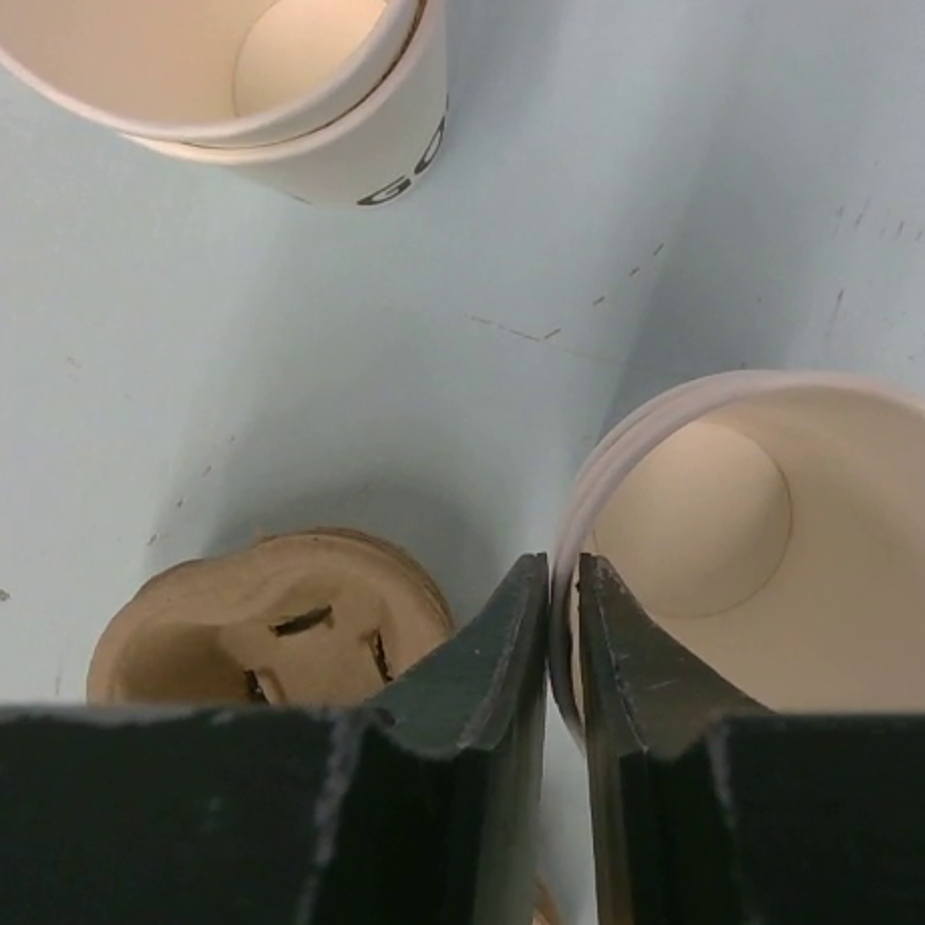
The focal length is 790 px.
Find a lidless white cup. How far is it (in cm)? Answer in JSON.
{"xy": [234, 69], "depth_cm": 23.2}
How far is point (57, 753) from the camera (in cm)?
3.3
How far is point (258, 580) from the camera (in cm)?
21.7
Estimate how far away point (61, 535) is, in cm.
27.0
